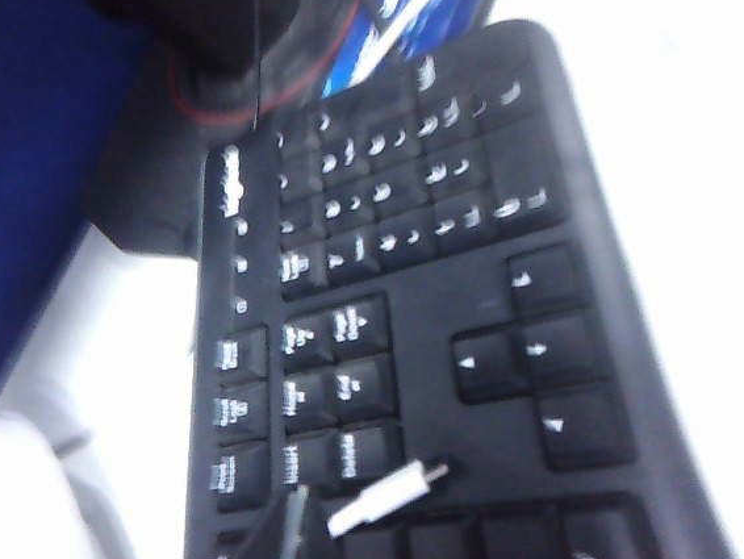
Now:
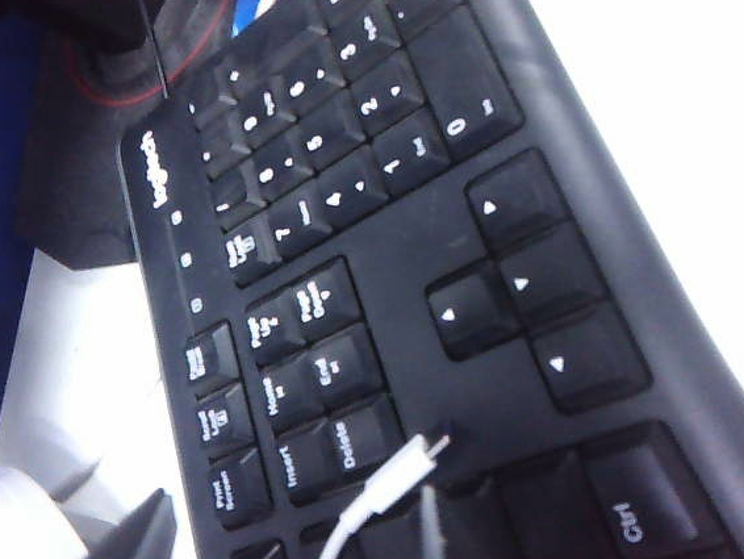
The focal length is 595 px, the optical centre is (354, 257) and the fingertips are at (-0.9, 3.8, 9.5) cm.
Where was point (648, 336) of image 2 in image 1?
[637, 419]
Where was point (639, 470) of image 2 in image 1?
[609, 532]
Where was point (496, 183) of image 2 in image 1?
[531, 263]
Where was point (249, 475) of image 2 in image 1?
[253, 465]
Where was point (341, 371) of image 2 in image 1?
[360, 391]
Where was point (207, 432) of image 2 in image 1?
[225, 418]
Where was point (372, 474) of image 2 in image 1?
[369, 486]
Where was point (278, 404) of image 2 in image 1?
[296, 407]
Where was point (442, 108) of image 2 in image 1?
[500, 192]
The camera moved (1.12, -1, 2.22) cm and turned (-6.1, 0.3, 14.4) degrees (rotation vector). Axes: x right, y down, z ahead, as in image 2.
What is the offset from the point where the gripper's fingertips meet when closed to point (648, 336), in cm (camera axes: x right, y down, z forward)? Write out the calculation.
In image 1: (637, 419)
Lens distortion: small
Corrected for the turn = (637, 419) rotated by (6.1, -0.3, -14.4) degrees = (652, 280)
Shift in y = 280 - 336 = -56 px
Pixels from centre = 280 - 257 = 23 px
Depth = (focal length * move down - pixels from centre * move ahead) / shift = (595 * (-1) - 23 * 2.22) / (-56) = (-595 - 51.06) / (-56) = -646.06 / (-56) = 11.5 cm
Right of the camera = (x - centre x) * depth / focal length = (648 - 354) * 11.5 / 595 = 5.7 cm
Down from the camera = (y - centre y) * depth / focal length = (336 - 257) * 11.5 / 595 = 1.5 cm
From the fingertips = (right, down, depth) - fingertips = (5.7, 1.5, 11.5) - (-0.9, 3.8, 9.5) = (6.6, -2.3, 2.0) cm
Between the fingers? no
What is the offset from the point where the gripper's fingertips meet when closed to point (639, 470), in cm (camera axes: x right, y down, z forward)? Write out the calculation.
In image 1: (609, 532)
Lens distortion: small
Corrected for the turn = (609, 532) rotated by (6.1, -0.3, -14.4) degrees = (647, 391)
Shift in y = 391 - 470 = -79 px
Pixels from centre = 391 - 257 = 134 px
Depth = (focal length * move down - pixels from centre * move ahead) / shift = (595 * (-1) - 134 * 2.22) / (-79) = (-595 - 297.48) / (-79) = -892.48 / (-79) = 11.3 cm
Right of the camera = (x - centre x) * depth / focal length = (639 - 354) * 11.3 / 595 = 5.4 cm
Down from the camera = (y - centre y) * depth / focal length = (470 - 257) * 11.3 / 595 = 4.0 cm
From the fingertips = (right, down, depth) - fingertips = (5.4, 4.0, 11.3) - (-0.9, 3.8, 9.5) = (6.3, 0.2, 1.8) cm
Between the fingers? no
